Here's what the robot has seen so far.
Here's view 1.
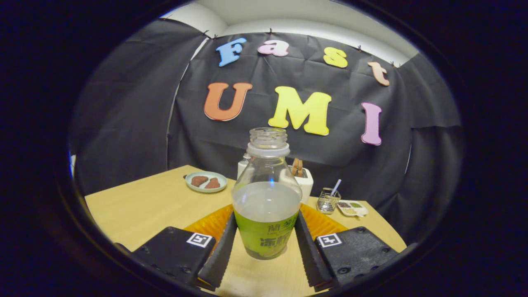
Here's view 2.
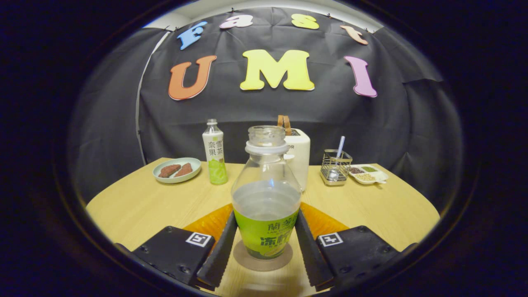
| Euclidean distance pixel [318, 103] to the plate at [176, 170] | 69.0cm |
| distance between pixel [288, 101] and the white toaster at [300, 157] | 36.0cm |
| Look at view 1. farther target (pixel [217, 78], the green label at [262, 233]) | pixel [217, 78] |
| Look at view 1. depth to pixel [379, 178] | 62.4cm |
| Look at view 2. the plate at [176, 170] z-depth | 44.6cm |
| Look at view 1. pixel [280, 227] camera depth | 9.3cm |
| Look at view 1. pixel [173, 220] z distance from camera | 27.1cm |
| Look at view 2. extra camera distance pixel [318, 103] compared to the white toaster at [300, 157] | 23.1cm |
